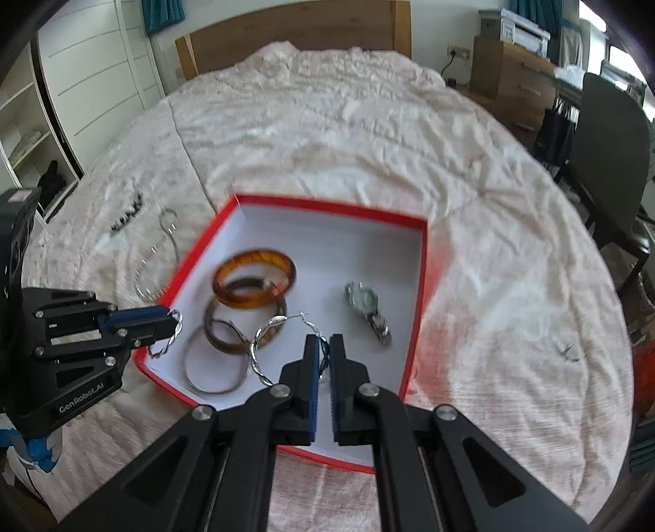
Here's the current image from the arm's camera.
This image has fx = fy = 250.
the spot at pixel column 332, row 156 compared to the spot at pixel column 522, row 330, nearer: spot at pixel column 522, row 330
farther from lens, the spot at pixel column 387, row 264 or the spot at pixel column 310, row 142: spot at pixel column 310, row 142
Distance (the spot at pixel column 525, row 386, the spot at pixel column 332, row 156) (millimetres): 347
more distant: the spot at pixel column 301, row 214 or the spot at pixel column 474, row 390: spot at pixel column 301, row 214
